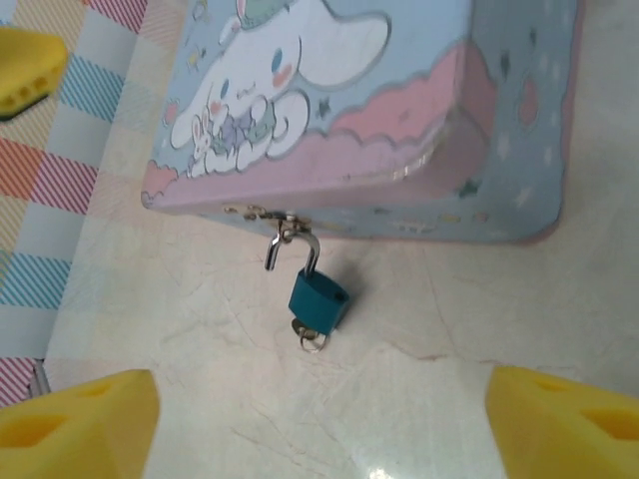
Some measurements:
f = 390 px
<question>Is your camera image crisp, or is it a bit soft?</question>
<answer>It's a bit soft, with fine details looking slightly blurred.</answer>
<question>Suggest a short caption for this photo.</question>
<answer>Cartoon tin with an open padlock</answer>
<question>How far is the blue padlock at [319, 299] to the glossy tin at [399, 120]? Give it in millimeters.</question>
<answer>99 mm.</answer>
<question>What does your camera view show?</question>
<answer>A pastel cartoon-decorated box sits on a pale marbled surface with an open teal padlock hanging from its latch, beside a colourful checked cloth and with yellow gripper fingers at the bottom edge.</answer>
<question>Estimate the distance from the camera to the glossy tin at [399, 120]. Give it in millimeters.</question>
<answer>84 mm.</answer>
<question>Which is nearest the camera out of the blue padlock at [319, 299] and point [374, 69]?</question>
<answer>Point [374, 69].</answer>
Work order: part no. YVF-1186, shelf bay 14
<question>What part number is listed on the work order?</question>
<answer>The part number listed is YVF-1186.</answer>
